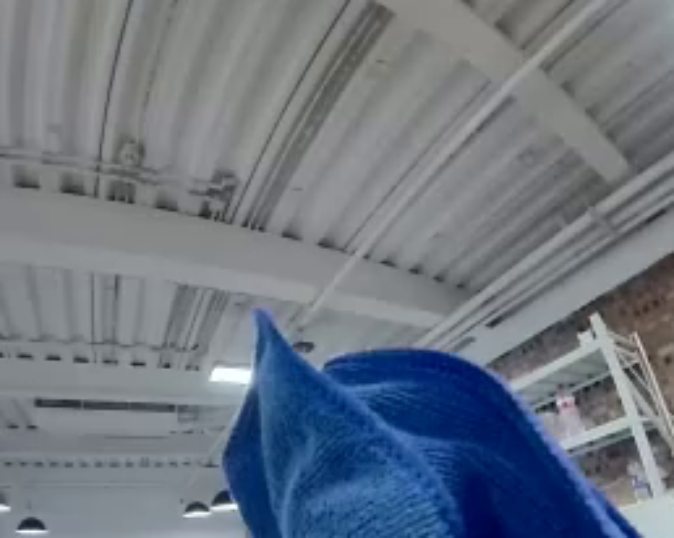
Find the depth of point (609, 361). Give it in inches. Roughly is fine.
63in

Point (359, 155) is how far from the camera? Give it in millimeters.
2120mm

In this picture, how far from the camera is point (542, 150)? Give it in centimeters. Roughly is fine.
212cm

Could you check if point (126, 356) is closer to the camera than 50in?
no

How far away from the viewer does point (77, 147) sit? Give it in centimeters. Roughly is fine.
184cm

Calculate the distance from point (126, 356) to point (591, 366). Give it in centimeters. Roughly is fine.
358cm

